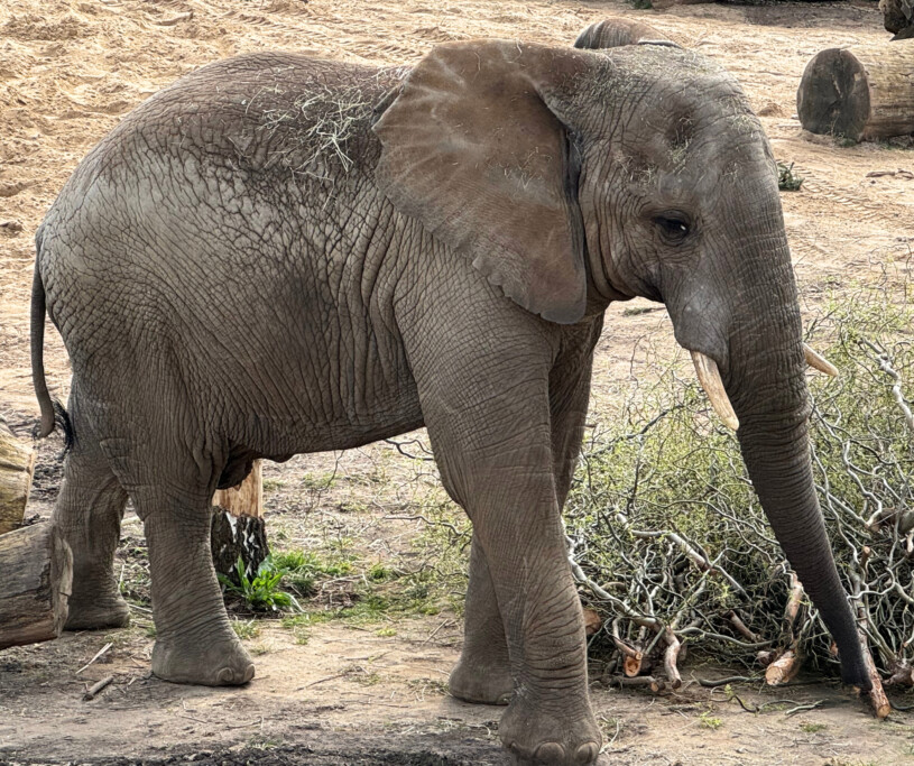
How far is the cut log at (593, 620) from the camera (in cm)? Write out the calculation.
Endpoints: (587, 607), (590, 635)
Actual span: about 10.6 cm
Span in the image = sqrt((590 - 587)^2 + (635 - 607)^2) = 28 px
Focal length: about 2950 px
Depth = focal length * actual span / span in the image = 2950 * 10.6 / 28 = 1116.8 cm
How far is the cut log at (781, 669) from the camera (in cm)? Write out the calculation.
Endpoints: (766, 684), (800, 656)
Actual span: about 15.5 cm
Span in the image = sqrt((800 - 766)^2 + (684 - 656)^2) = 44 px
Depth = focal length * actual span / span in the image = 2950 * 15.5 / 44 = 1039.2 cm
